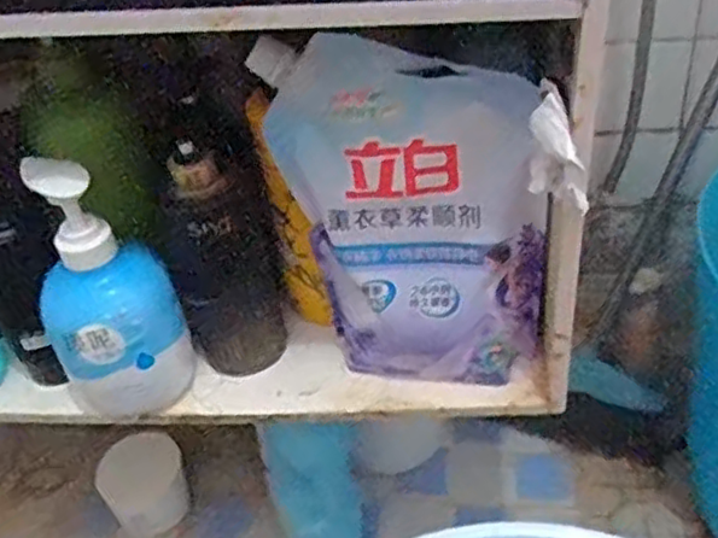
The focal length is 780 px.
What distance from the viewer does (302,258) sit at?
589 mm

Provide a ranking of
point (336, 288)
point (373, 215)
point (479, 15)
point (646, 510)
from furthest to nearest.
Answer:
point (646, 510)
point (336, 288)
point (373, 215)
point (479, 15)

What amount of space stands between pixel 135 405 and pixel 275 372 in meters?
0.106

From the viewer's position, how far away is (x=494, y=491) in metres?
0.946

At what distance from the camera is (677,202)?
0.910 meters

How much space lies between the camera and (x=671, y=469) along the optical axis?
2.993ft

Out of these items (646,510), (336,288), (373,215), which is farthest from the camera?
(646,510)

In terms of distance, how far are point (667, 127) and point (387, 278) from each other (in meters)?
0.508

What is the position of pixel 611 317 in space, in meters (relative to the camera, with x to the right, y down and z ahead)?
(0.303, 0.059, 0.918)

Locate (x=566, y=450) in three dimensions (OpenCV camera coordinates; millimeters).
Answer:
(256, 224, 943)

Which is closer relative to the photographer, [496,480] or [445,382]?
[445,382]

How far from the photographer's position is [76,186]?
48.8cm

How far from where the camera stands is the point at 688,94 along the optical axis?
83.8 cm

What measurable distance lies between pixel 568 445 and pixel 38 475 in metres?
0.625

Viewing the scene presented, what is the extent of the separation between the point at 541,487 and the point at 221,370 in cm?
49.7

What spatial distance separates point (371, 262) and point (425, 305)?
0.158 ft

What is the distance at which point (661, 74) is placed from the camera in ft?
2.769

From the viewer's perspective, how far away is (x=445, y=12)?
36.6 cm

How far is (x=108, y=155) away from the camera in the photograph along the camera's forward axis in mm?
547

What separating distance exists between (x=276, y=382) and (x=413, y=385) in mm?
107

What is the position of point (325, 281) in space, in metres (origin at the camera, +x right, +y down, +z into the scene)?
(-0.025, 0.010, 0.585)

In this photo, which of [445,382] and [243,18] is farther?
[445,382]

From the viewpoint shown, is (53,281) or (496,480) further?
(496,480)
